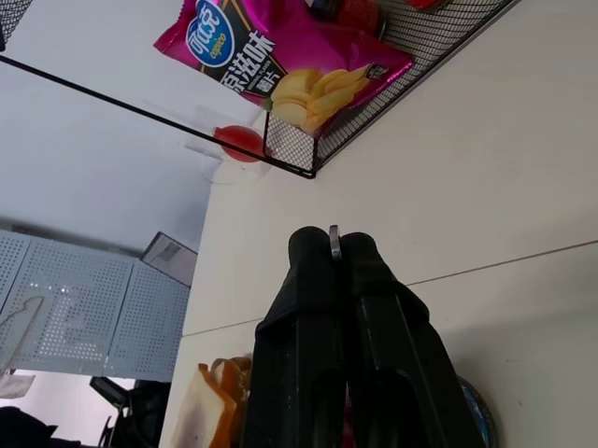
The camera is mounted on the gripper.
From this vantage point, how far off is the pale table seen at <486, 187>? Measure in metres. 0.212
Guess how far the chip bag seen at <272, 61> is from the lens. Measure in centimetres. 29.8
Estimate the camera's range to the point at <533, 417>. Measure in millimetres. 158
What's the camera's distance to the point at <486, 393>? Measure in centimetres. 17.8
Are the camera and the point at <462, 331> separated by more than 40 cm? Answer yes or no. no
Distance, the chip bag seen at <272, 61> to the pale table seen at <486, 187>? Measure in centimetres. 19.2
